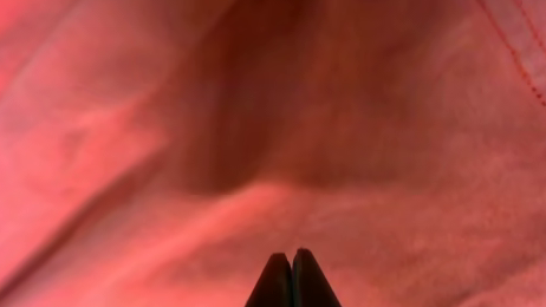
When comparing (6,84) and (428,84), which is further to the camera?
(6,84)

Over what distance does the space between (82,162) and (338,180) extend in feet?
0.290

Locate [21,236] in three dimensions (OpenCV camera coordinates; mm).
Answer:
(-94, 31, 148)

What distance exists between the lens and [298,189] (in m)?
0.124

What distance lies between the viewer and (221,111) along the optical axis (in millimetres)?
121

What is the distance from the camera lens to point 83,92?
128mm

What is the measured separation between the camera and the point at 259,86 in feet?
0.383

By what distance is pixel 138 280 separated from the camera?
14.6 cm

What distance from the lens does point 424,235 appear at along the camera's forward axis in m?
0.119

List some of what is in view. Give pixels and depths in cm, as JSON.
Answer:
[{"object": "fabric", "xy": [268, 84], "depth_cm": 11.6}]

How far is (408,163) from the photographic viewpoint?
115 millimetres

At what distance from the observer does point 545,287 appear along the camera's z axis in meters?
0.116

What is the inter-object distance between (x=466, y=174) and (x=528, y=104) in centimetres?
2.5

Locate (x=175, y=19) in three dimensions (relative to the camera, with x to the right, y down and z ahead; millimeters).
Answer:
(-29, -41, 116)

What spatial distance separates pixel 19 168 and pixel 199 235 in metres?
0.070

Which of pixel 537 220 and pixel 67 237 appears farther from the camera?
pixel 67 237

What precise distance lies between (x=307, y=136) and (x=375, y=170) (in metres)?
0.023
